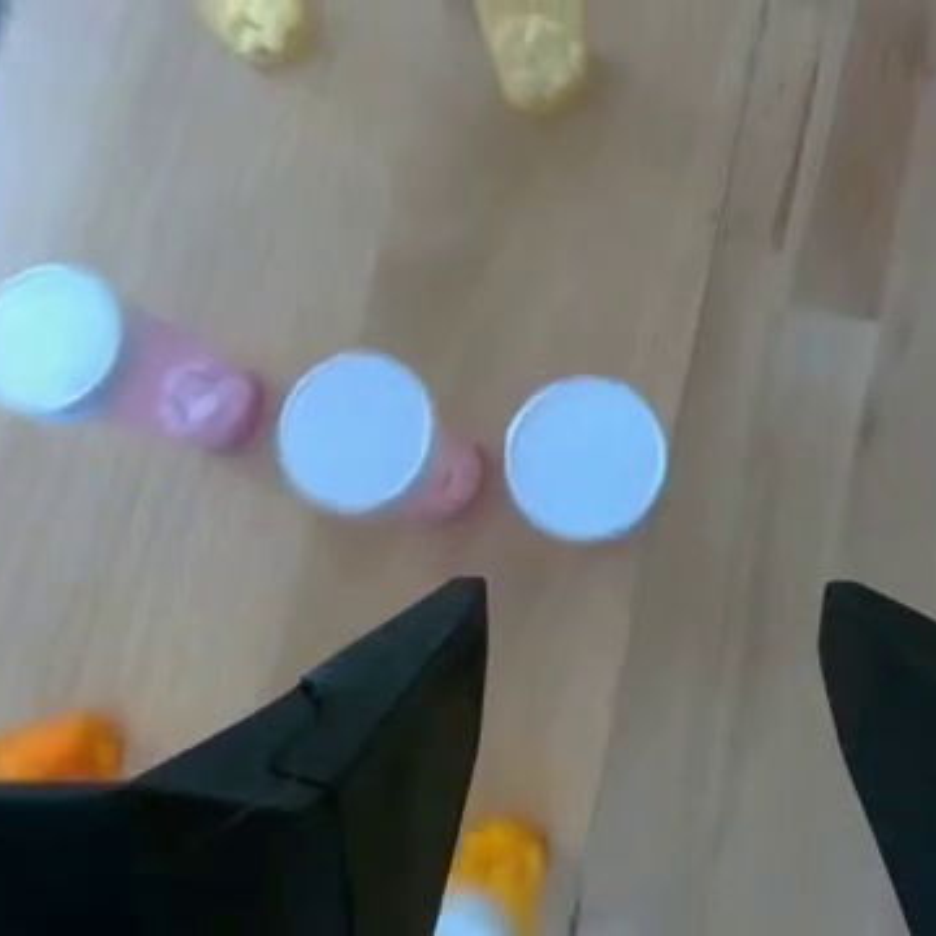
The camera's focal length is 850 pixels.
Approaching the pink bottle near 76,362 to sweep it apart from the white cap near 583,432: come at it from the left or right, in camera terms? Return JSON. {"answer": "right"}
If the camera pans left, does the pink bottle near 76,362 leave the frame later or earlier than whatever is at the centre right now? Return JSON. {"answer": "later"}
